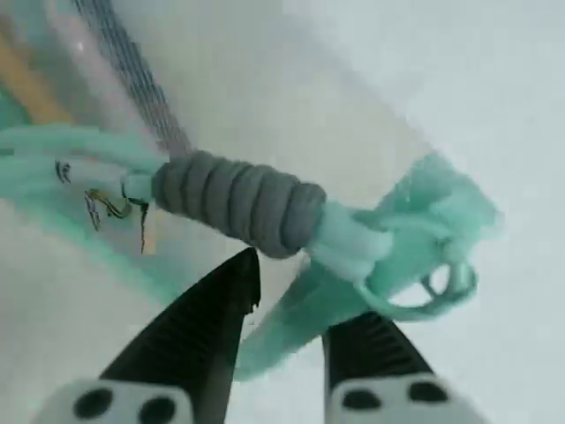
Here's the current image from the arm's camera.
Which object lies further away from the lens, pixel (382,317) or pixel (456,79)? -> Pixel (456,79).
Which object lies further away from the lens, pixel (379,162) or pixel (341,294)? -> Pixel (379,162).
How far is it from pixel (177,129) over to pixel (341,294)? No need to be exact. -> 0.10m.
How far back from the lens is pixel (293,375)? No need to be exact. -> 0.18m.
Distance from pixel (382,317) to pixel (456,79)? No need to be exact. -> 0.11m.
